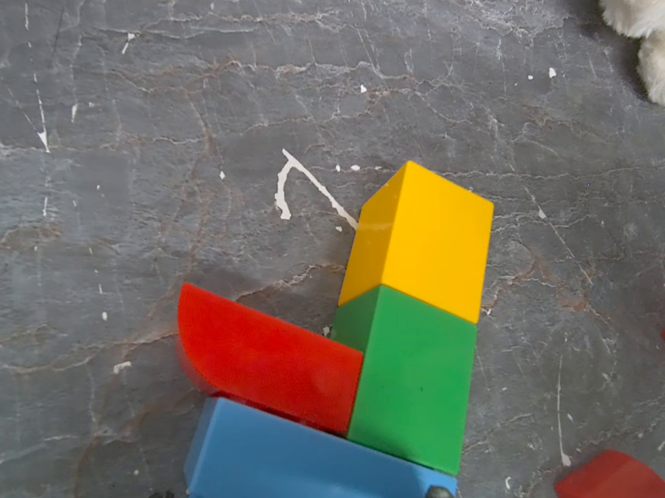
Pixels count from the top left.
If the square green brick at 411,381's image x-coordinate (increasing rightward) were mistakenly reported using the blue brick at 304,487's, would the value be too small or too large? too small
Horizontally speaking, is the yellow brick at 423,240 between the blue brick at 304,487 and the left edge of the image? no
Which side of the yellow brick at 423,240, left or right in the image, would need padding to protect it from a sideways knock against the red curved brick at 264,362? left
